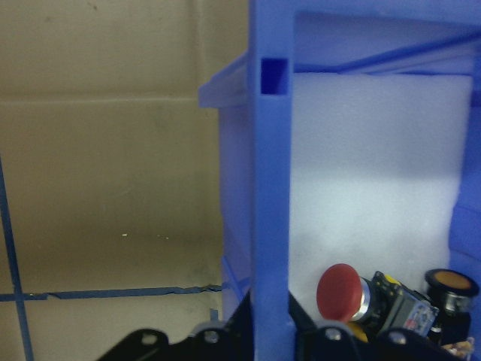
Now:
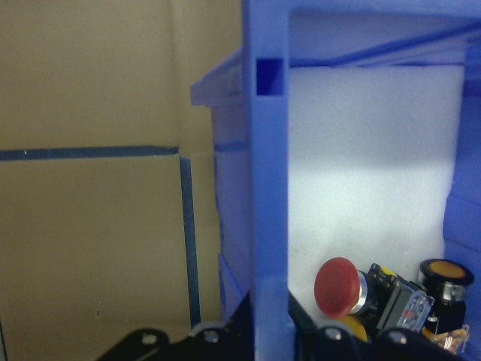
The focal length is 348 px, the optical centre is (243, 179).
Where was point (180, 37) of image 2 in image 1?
out of view
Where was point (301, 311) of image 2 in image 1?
on the gripper
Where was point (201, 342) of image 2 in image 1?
on the gripper
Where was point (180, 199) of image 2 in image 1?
out of view
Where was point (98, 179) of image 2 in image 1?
out of view
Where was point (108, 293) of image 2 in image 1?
out of view
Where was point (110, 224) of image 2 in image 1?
out of view
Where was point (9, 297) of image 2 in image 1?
out of view
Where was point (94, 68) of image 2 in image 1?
out of view
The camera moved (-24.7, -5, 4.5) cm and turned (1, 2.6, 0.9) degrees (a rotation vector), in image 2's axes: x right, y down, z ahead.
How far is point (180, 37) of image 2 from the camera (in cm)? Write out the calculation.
Match in image 1: out of view, so can't triangulate
Estimated depth ≈ 30.8 cm
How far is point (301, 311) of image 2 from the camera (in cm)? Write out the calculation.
Match in image 1: it moves with the camera, so can't triangulate
Estimated depth ≈ 12.9 cm
